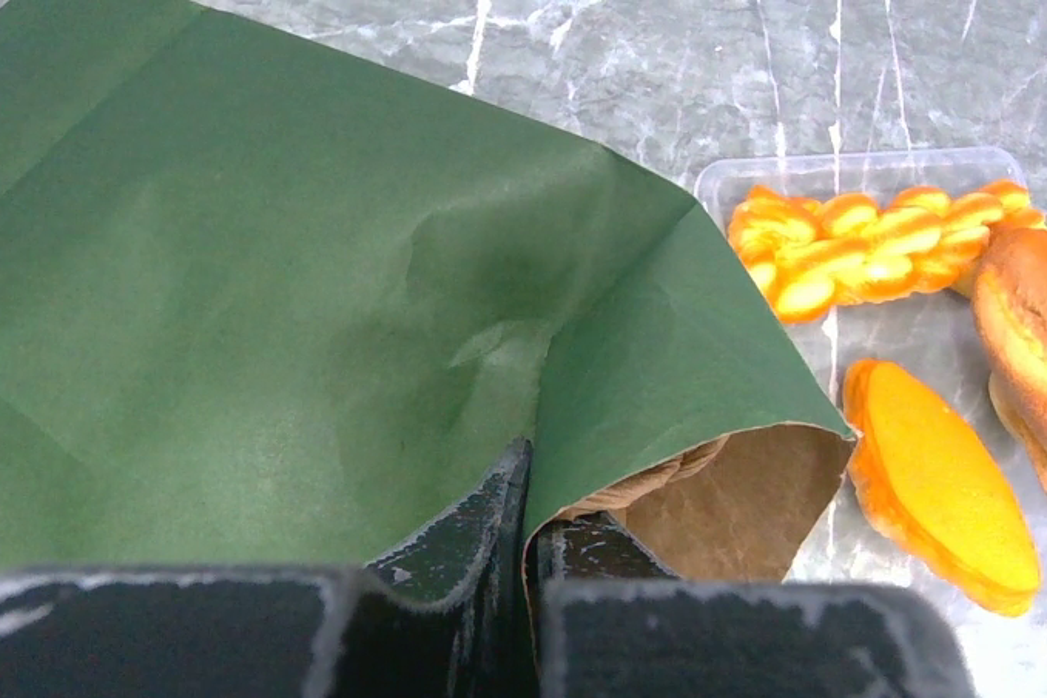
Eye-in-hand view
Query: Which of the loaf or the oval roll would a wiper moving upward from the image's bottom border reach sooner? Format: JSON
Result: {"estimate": "the oval roll"}
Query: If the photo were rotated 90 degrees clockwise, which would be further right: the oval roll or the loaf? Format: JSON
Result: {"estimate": "the loaf"}
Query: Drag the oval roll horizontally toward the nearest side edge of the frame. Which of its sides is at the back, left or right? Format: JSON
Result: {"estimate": "left"}
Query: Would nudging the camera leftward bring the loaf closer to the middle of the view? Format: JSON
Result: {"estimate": "no"}
